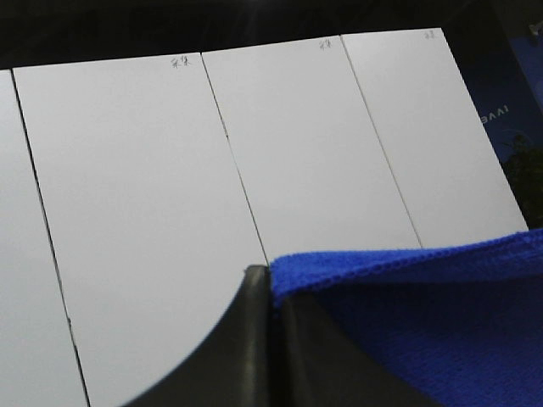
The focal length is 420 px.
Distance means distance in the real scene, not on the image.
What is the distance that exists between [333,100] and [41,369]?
0.883 metres

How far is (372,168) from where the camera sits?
1.107 metres

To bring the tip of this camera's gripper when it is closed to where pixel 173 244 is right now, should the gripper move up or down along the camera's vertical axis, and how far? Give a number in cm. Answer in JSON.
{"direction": "down", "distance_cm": 9.5}

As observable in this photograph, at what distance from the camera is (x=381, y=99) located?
1176 millimetres

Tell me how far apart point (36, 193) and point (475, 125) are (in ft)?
3.892

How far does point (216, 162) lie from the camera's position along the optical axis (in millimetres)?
968

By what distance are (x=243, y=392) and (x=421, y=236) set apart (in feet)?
3.689

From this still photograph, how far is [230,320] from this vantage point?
87 millimetres

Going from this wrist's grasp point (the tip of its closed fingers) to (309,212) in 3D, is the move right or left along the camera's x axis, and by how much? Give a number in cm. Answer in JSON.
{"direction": "right", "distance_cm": 9.5}

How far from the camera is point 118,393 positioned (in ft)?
2.584

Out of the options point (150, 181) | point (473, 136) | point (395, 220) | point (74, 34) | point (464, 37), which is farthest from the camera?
point (464, 37)

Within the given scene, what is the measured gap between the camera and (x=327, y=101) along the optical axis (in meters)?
1.112

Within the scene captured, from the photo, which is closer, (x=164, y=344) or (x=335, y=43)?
(x=164, y=344)

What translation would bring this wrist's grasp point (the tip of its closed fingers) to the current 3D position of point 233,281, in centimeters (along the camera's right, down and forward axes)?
(-7.9, 17.9, 79.1)

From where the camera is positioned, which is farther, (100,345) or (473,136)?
(473,136)

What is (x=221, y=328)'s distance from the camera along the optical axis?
83 mm

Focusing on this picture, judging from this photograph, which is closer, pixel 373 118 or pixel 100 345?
pixel 100 345

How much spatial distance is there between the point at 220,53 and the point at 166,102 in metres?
0.192

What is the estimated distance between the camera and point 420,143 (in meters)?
1.184

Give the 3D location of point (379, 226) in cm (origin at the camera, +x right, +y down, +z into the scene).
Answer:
(27.9, 10.7, 106.7)

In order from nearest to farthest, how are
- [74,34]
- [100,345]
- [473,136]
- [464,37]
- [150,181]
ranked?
[100,345], [150,181], [473,136], [74,34], [464,37]

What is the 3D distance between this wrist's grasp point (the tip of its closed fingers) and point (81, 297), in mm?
799

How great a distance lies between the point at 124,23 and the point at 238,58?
6.412 ft

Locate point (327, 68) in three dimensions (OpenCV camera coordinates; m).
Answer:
(0.155, -0.317, 1.139)

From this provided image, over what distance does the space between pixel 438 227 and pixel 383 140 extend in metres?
0.276

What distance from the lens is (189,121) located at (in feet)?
3.180

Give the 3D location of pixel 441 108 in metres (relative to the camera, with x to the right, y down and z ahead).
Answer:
(0.507, -0.227, 1.245)
